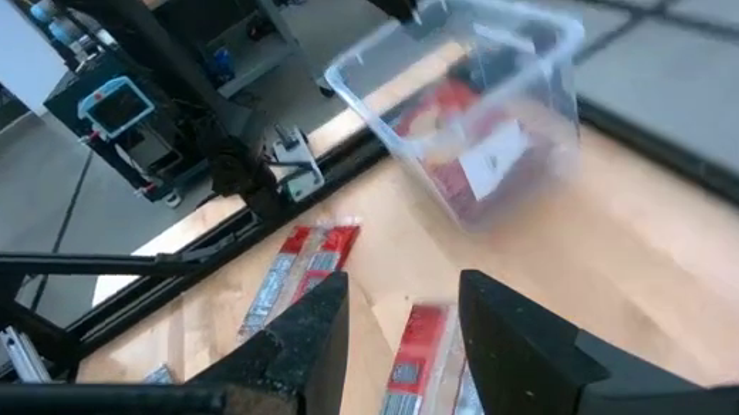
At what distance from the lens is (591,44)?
2.010 meters

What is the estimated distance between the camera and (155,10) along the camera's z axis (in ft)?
8.055

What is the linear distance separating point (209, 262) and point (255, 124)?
202mm

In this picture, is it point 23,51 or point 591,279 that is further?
point 23,51

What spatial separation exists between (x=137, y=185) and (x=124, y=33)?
2521 millimetres

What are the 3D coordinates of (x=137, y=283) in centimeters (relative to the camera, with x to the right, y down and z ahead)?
(-34.6, 11.3, 67.0)

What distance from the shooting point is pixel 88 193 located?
3487 mm

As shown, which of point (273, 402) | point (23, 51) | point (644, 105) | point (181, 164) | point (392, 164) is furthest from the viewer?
point (23, 51)

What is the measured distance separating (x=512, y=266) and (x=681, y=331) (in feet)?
0.451

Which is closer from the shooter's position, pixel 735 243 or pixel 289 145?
pixel 735 243

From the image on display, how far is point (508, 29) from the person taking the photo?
46.8 cm

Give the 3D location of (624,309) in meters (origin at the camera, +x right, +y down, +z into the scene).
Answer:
(0.196, 0.078, 0.357)

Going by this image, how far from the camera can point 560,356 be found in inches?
2.58

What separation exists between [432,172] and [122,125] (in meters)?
2.423

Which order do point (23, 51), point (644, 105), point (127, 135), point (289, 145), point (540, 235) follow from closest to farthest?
1. point (540, 235)
2. point (289, 145)
3. point (644, 105)
4. point (127, 135)
5. point (23, 51)

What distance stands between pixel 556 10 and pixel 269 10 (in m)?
1.579

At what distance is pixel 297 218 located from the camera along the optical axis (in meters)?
0.635

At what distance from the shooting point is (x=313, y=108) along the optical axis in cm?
270.0

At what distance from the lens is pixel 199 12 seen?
9.086 ft

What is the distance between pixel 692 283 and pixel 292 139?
1.835 ft

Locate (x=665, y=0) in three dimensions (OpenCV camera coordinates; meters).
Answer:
(1.256, -0.878, 1.976)

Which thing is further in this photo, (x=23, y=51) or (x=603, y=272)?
(x=23, y=51)

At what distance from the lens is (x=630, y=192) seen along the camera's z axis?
16.67 inches
